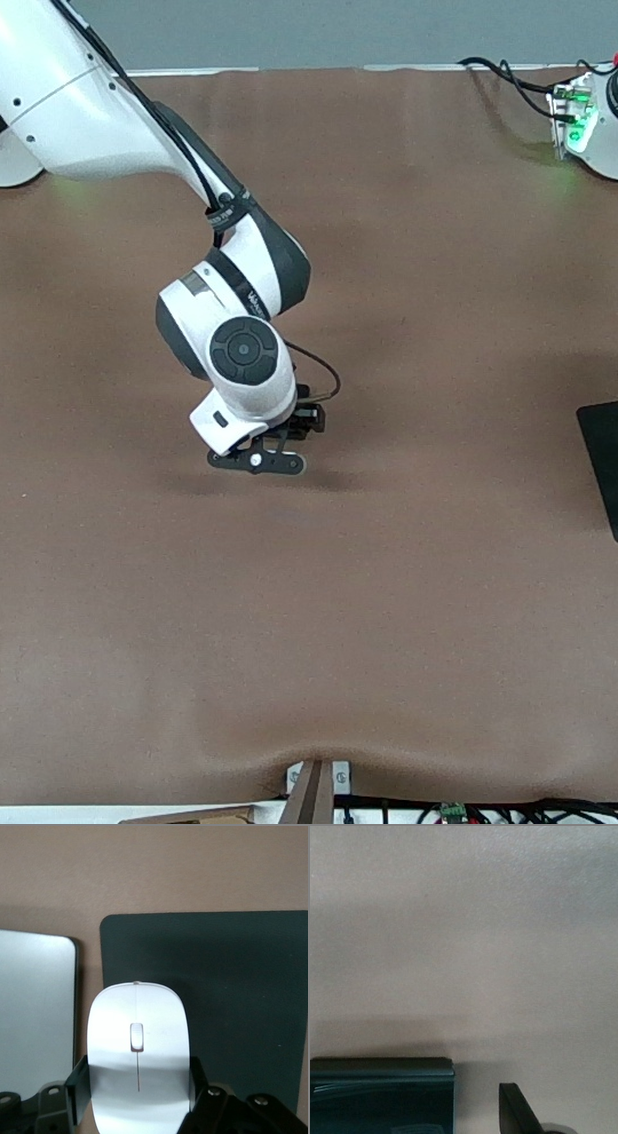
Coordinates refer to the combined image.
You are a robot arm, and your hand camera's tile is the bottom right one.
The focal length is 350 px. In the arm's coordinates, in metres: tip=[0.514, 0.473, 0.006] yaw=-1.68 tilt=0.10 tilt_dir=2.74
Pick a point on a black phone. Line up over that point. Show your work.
Black phone: at (374, 1120)
Spot straight below the gripper: (396, 1090)
Gap right in the image ≈ -0.008 m
Gap up in the image ≈ -0.006 m
Image right, in the arm's axes = (cos(yaw), sin(yaw)) = (cos(-1.68), sin(-1.68)) = (-0.109, -0.994)
Image up, in the arm's axes = (-sin(yaw), cos(yaw)) = (0.994, -0.109)
Move = gap right × image right + gap up × image up = -0.008 × (-0.109, -0.994) + (-0.006) × (0.994, -0.109) = (-0.005, 0.009) m
New position = tip + move = (0.514, 0.473) + (-0.005, 0.009) = (0.509, 0.482) m
Distance to move = √((-0.005)² + 0.009²) = 0.010 m
Lined up already (within 0.02 m)? 0.010 < 0.02, so yes
